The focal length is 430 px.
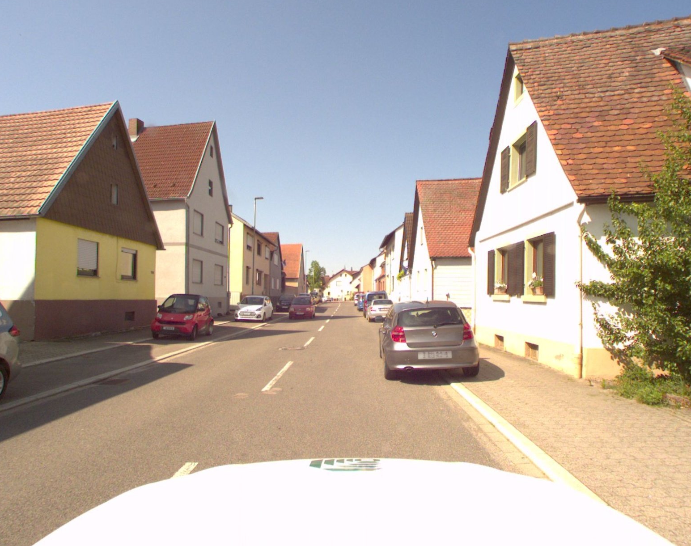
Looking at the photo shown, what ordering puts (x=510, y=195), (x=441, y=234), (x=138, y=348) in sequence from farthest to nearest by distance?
(x=441, y=234), (x=138, y=348), (x=510, y=195)

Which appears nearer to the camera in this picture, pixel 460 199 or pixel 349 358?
pixel 349 358

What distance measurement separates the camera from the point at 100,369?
893 centimetres

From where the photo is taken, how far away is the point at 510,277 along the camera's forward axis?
37.0ft

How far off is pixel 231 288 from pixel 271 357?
25917mm

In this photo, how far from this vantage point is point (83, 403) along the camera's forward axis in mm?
6270

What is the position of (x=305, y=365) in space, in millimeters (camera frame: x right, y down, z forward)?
(-930, 2093, 9810)

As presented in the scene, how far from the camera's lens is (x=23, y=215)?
1210cm

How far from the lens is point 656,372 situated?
722cm

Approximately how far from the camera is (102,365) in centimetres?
951

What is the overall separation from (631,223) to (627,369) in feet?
7.85

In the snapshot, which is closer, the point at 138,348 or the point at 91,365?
the point at 91,365

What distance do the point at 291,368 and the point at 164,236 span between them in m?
16.8

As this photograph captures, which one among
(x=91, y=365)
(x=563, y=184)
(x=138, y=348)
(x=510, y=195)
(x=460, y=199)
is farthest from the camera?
(x=460, y=199)

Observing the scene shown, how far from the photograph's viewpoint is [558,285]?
344 inches

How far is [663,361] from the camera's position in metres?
6.86

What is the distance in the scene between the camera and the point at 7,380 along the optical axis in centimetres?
615

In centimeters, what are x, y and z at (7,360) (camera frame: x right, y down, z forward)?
(-493, 126, 619)

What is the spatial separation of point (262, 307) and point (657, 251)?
20.5 meters

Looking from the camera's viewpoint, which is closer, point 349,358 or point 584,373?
point 584,373

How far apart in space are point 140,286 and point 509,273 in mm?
14545

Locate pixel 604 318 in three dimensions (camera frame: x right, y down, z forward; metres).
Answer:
(4.02, 0.71, 6.80)

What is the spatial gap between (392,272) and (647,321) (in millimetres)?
35610
